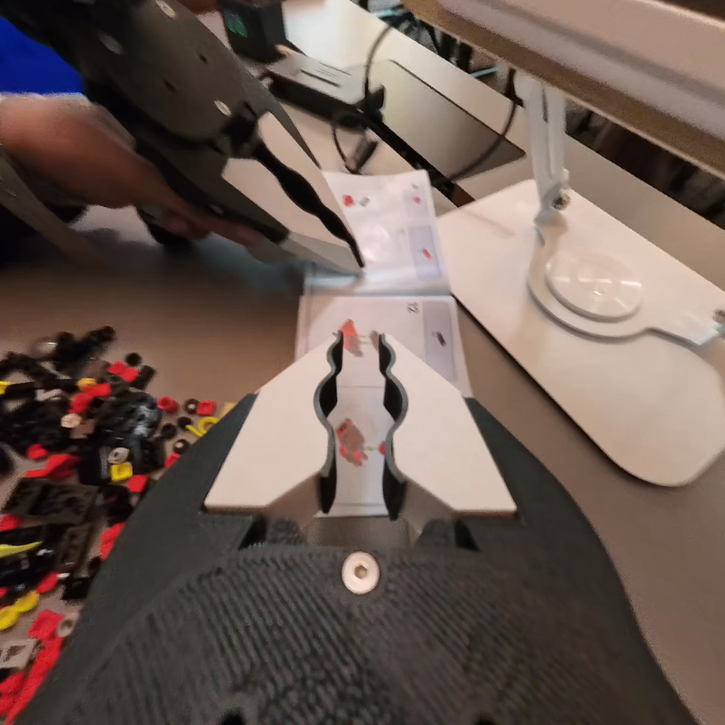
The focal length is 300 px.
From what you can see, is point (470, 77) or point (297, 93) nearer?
point (297, 93)

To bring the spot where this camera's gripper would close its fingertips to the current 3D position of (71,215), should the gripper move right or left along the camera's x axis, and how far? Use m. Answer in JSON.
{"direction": "left", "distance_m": 0.205}

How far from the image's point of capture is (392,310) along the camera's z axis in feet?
0.68

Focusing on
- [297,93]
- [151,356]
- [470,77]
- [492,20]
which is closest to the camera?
[492,20]

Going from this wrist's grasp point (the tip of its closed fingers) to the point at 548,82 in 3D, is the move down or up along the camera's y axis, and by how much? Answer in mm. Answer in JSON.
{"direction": "up", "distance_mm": 84}

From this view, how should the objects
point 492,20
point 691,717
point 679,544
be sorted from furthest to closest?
1. point 679,544
2. point 492,20
3. point 691,717

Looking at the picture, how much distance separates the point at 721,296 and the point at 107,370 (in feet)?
1.33

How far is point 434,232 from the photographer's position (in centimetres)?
24.3

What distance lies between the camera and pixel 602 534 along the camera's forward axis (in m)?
0.15

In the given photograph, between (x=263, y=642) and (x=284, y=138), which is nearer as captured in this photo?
(x=263, y=642)

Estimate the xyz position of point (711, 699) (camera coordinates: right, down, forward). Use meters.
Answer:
(0.138, 0.133, 0.120)

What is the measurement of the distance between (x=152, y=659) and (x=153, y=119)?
175mm

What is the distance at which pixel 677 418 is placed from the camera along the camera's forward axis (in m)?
0.17

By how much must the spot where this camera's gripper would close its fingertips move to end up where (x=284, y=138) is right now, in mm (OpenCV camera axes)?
(-45, -117, 25)

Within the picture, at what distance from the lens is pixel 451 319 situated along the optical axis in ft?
0.67

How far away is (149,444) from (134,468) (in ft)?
0.04

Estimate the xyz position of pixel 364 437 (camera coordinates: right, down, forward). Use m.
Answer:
(0.001, 0.041, 0.168)

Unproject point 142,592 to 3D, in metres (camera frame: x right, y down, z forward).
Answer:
(-0.037, 0.038, 0.051)

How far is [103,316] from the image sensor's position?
20.2 cm

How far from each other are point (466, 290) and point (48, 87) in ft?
1.37

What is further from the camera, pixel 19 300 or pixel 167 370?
pixel 19 300

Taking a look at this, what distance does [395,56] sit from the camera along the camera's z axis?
408 mm

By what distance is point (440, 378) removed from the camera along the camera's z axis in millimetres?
102

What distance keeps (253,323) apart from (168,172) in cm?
8.9

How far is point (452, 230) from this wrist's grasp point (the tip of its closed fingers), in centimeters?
14.9

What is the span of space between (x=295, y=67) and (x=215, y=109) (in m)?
0.28

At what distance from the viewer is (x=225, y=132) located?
6.49 inches
